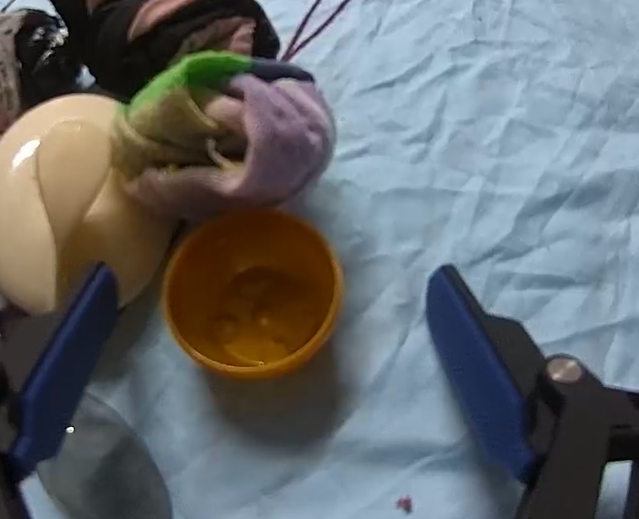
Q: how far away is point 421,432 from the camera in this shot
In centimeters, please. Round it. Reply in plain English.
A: From the viewpoint of this photo, point 421,432 is 11 centimeters away.
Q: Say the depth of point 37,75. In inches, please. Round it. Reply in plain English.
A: The z-distance from the camera to point 37,75 is 6 inches.
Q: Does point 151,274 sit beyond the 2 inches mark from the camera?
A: yes
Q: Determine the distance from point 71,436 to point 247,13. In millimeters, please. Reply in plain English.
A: Measured in 3D, the distance from point 71,436 to point 247,13 is 142 millimeters.
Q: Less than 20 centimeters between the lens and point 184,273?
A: yes
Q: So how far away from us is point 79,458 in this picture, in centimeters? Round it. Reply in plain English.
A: From the viewpoint of this photo, point 79,458 is 11 centimeters away.
